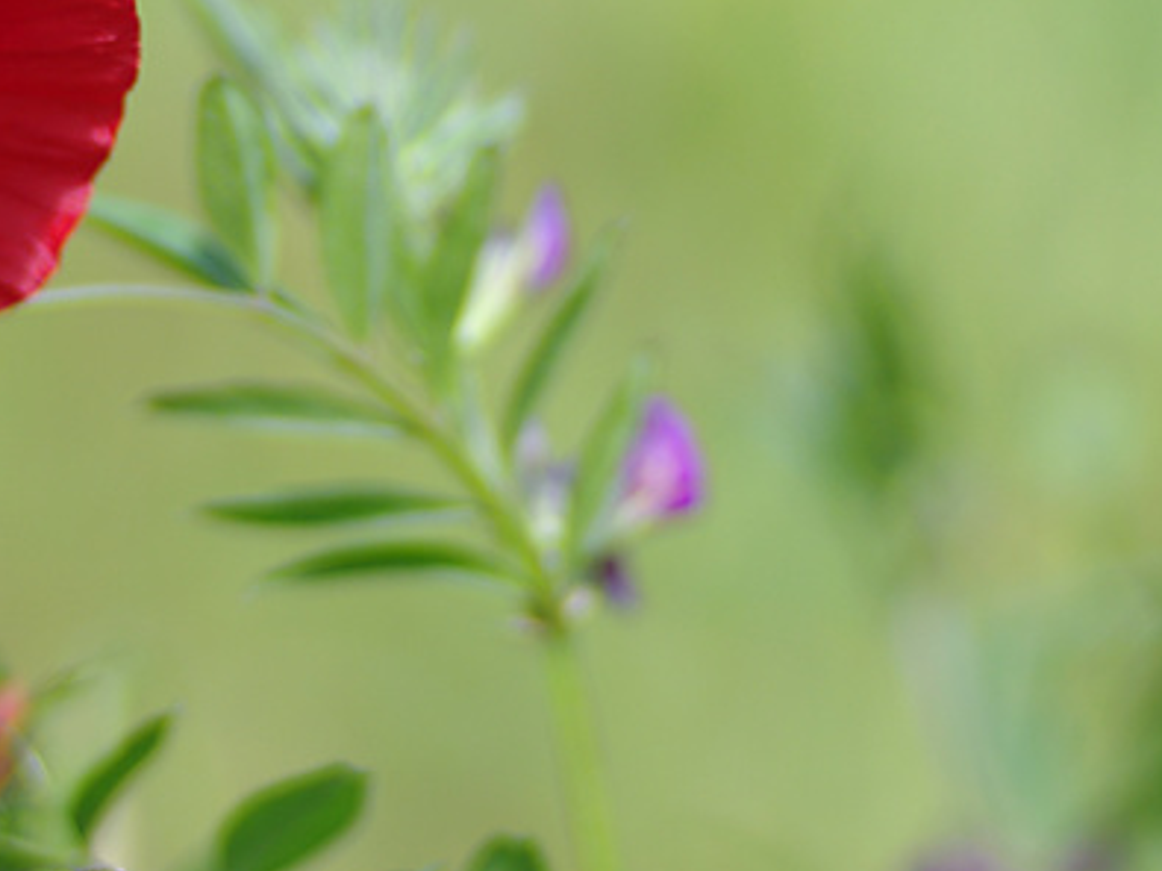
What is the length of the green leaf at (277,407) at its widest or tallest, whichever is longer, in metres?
0.020
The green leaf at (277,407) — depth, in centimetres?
34.6
